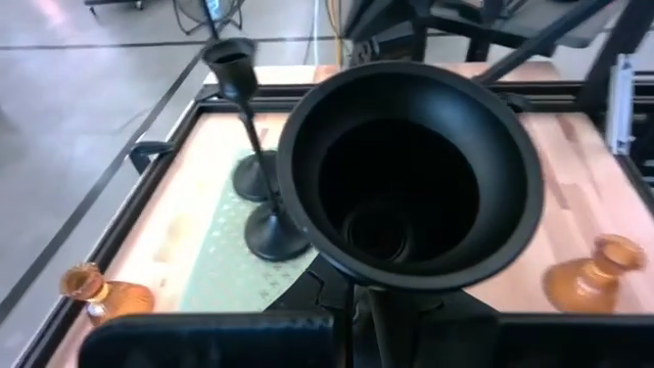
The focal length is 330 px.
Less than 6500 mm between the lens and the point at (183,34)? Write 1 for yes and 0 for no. 1
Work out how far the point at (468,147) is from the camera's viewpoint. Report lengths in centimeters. 8.6 cm.
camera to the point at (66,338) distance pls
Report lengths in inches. 15.4 in.
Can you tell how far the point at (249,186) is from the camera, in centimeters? 51.5 cm.
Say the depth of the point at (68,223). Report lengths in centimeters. 172.9 cm.
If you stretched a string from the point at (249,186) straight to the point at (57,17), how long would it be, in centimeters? 462.3 cm.
